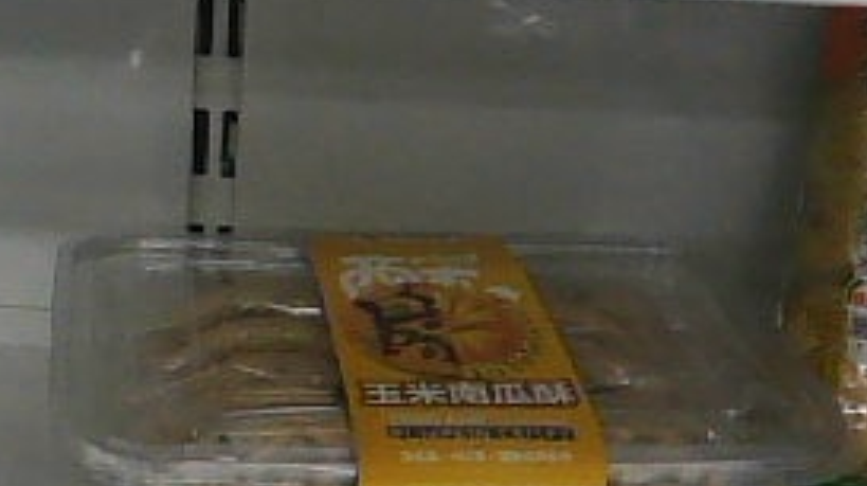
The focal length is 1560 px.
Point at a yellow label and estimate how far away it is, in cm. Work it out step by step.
Pixel: (474, 424)
Edge pixels: (358, 449), (602, 436)
Size in the image = sqrt((602 - 358)**2 + (449 - 436)**2) = 244 px
Real size ~ 7.2 cm
Distance = focal length * real size / size in the image = 1560 * 7.2 / 244 = 46.0 cm
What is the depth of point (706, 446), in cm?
46.1
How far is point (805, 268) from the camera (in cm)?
59.8
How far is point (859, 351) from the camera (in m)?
0.58
